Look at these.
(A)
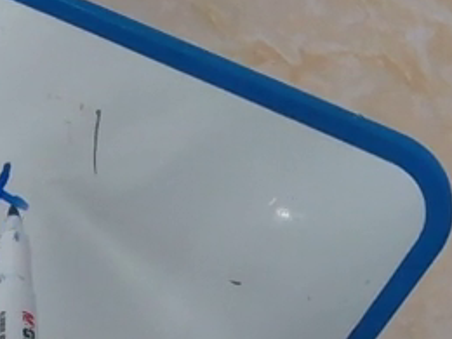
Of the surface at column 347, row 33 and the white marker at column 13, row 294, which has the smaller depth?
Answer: the white marker at column 13, row 294
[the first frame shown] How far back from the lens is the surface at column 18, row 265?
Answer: 6.6 inches
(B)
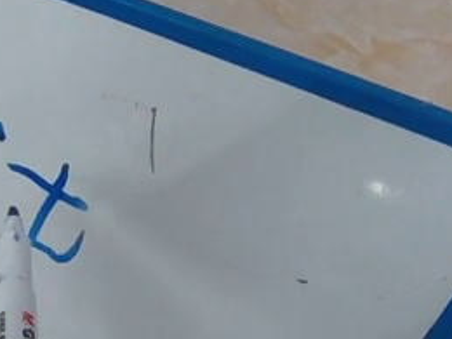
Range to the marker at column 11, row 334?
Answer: 5.2 inches
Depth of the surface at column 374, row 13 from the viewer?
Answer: 16.2 inches
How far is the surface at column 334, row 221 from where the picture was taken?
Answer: 8.2 inches
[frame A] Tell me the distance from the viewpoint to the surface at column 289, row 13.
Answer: 16.5 inches
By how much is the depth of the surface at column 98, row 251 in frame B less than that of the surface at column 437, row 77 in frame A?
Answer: 7.5 inches
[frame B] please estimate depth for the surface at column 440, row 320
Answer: 8.3 inches
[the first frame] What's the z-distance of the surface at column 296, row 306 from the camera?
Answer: 8.5 inches
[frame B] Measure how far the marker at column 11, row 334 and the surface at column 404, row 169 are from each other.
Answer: 4.2 inches
